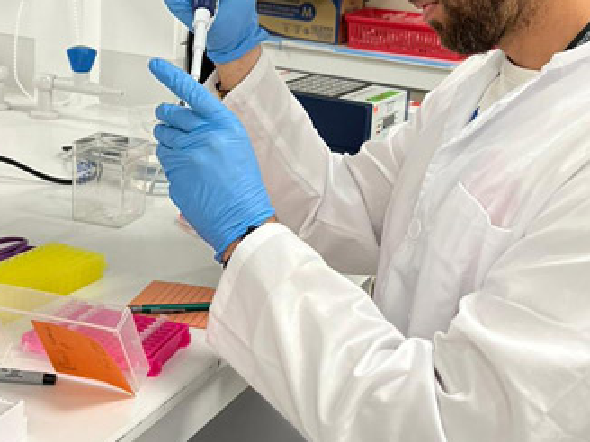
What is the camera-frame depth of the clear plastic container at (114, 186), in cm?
129.4
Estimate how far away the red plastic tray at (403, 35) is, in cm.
296.5
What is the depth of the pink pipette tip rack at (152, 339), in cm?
95.8
